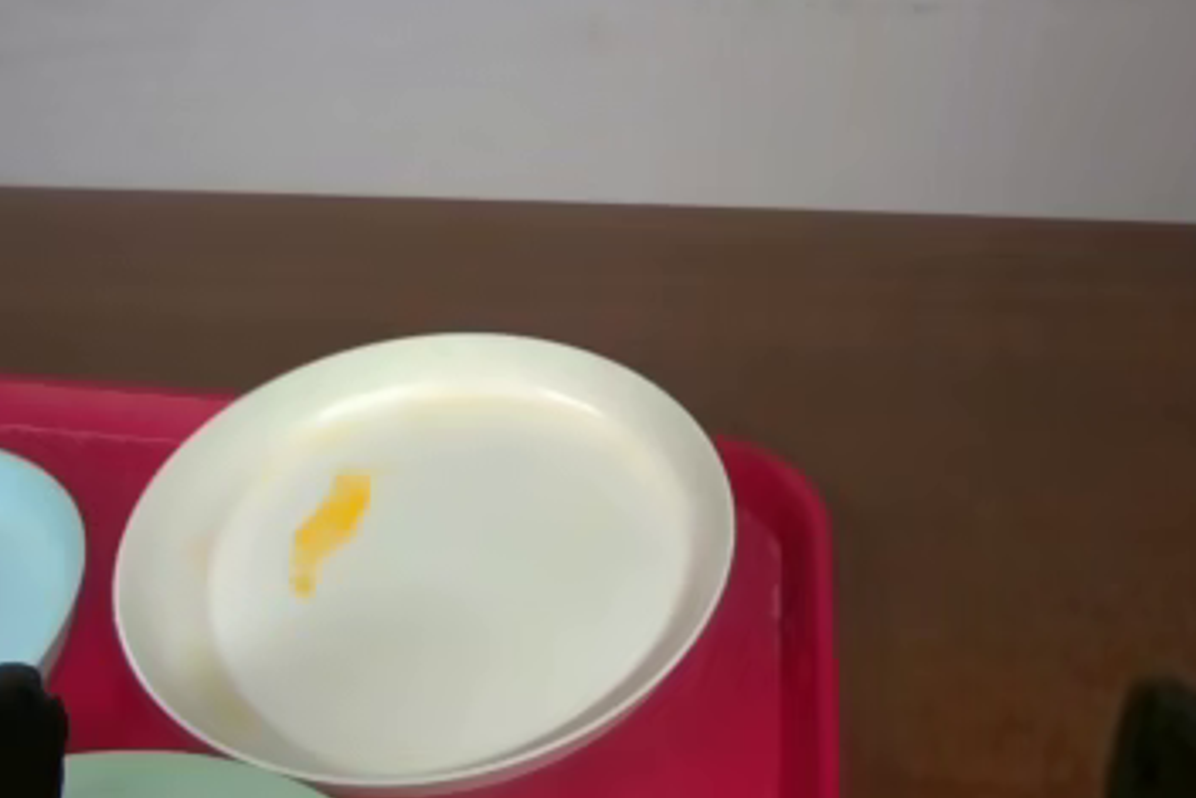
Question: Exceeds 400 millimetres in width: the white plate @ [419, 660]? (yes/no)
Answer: No

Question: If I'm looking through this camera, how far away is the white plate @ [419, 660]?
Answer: 32.4 centimetres

